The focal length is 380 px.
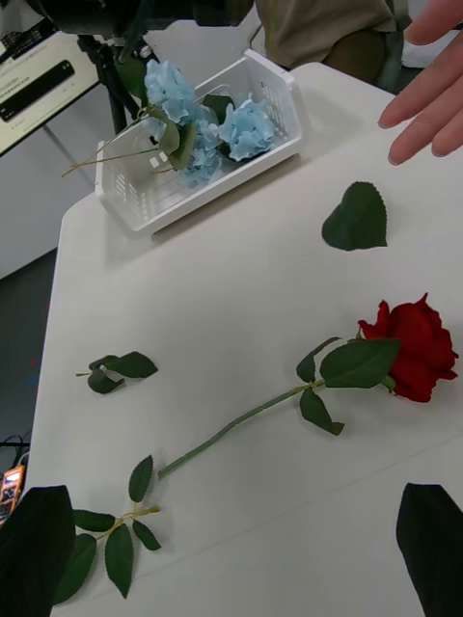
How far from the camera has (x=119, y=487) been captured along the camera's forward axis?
40.7 cm

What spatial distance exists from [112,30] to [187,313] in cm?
33.0

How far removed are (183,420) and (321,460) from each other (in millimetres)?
160

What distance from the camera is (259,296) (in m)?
0.492

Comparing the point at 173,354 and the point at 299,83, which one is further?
the point at 299,83

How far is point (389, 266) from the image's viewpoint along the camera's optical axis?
1.418 ft

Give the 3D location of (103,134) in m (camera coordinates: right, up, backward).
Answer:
(-0.721, 1.031, -2.210)

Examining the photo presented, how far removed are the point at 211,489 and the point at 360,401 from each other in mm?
164

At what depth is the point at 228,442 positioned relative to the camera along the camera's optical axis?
0.385 meters

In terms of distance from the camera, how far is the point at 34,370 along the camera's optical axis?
2.044 metres

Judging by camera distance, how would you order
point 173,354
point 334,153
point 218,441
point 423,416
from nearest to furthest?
point 423,416 → point 218,441 → point 173,354 → point 334,153

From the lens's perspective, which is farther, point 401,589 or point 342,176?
point 342,176

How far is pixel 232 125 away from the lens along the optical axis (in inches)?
26.13

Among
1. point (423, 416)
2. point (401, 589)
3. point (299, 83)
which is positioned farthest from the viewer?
point (299, 83)

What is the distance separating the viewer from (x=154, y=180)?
0.834 m

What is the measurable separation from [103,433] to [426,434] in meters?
0.356

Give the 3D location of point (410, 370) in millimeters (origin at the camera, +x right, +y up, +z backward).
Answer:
(148, -49, -304)

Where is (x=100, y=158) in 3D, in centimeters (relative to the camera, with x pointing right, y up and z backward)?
(-24.9, 30.0, -74.6)

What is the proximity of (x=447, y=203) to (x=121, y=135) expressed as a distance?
64.2 cm

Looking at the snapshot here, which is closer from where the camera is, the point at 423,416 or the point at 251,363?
the point at 423,416

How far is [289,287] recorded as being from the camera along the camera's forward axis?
479mm

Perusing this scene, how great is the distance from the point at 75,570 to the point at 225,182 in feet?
1.832

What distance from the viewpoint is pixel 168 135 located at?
0.692 meters
